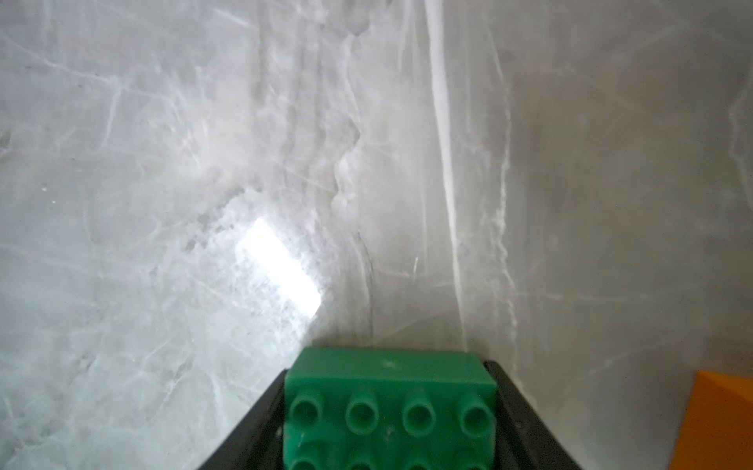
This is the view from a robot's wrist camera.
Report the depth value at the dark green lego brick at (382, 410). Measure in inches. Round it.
Somewhere near 3 inches.
